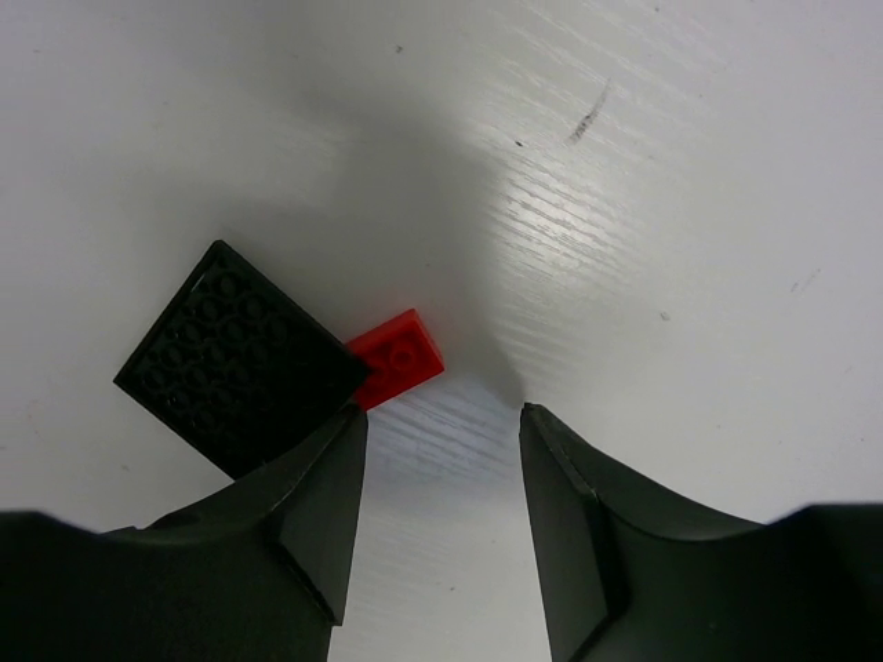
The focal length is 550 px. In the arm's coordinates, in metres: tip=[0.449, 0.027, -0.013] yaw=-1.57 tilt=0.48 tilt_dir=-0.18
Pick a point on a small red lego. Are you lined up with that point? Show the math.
Small red lego: pixel (398, 356)
Spot straight below the gripper: (440, 409)
Offset right in the image ≈ -0.011 m
Offset up in the image ≈ 0.019 m
Image right, in the arm's axes = (cos(yaw), sin(yaw)) = (cos(-1.57), sin(-1.57)) = (0.001, -1.000)
Image up, in the arm's axes = (-sin(yaw), cos(yaw)) = (1.000, 0.001)
Move = offset right * image right + offset up * image up = -0.011 * (0.001, -1.000) + 0.019 * (1.000, 0.001) = (0.019, 0.011) m
Goal = tip + move = (0.449, 0.027) + (0.019, 0.011) = (0.468, 0.038) m
Distance to move = sqrt(0.019^2 + 0.011^2) = 0.022 m
Lined up (within 0.02 m)? 0.022 >= 0.02, so no
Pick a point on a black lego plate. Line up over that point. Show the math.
Black lego plate: pixel (237, 356)
Spot straight below the gripper: (440, 409)
Offset right in the image ≈ -0.050 m
Offset up in the image ≈ 0.022 m
Image right, in the arm's axes = (cos(yaw), sin(yaw)) = (cos(-1.57), sin(-1.57)) = (0.001, -1.000)
Image up, in the arm's axes = (-sin(yaw), cos(yaw)) = (1.000, 0.001)
Move = offset right * image right + offset up * image up = -0.050 * (0.001, -1.000) + 0.022 * (1.000, 0.001) = (0.022, 0.050) m
Goal = tip + move = (0.449, 0.027) + (0.022, 0.050) = (0.471, 0.077) m
Distance to move = sqrt(0.022^2 + 0.050^2) = 0.055 m
Lined up before moving (within 0.02 m)? 0.055 >= 0.02, so no
